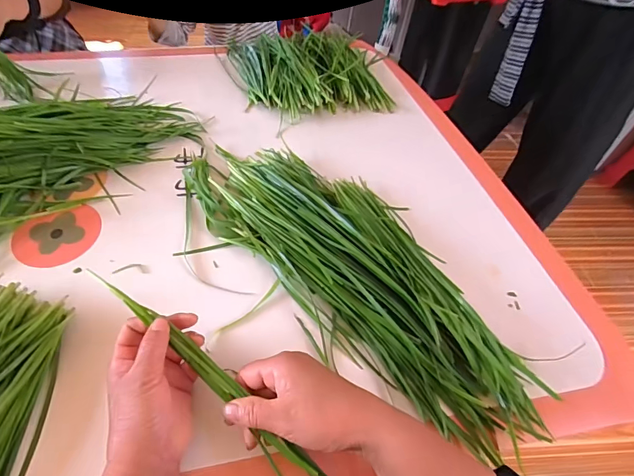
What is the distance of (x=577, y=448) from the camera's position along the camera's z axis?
105.5 cm

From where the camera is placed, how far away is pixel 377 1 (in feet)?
5.967

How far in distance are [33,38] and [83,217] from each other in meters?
0.606

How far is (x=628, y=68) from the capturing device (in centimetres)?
89.0

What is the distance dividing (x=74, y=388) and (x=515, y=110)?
118.8 cm

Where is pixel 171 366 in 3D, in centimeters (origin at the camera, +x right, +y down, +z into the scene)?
(-12.7, 11.1, 32.9)

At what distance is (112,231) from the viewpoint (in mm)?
444

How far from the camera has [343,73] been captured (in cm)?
67.5

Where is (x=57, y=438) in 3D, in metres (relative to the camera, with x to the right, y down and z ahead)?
(-0.214, 0.166, 0.304)

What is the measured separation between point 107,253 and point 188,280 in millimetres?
103

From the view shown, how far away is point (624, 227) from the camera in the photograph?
1611mm

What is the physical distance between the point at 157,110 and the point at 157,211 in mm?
214

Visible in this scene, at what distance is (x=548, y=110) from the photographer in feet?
3.294

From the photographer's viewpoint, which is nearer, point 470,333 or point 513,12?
point 470,333

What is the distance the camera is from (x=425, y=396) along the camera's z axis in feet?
1.187

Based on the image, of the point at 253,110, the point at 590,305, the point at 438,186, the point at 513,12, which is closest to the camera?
the point at 590,305

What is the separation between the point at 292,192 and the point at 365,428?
0.274 meters

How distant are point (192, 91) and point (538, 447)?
3.946 feet

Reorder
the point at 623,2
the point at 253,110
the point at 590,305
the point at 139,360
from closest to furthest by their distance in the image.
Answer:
the point at 139,360 → the point at 590,305 → the point at 253,110 → the point at 623,2

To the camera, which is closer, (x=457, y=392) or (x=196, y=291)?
(x=457, y=392)

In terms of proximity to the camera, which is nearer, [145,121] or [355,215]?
[355,215]

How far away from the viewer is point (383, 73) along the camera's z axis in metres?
0.752

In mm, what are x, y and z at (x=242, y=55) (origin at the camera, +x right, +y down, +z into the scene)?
(-143, -344, 725)
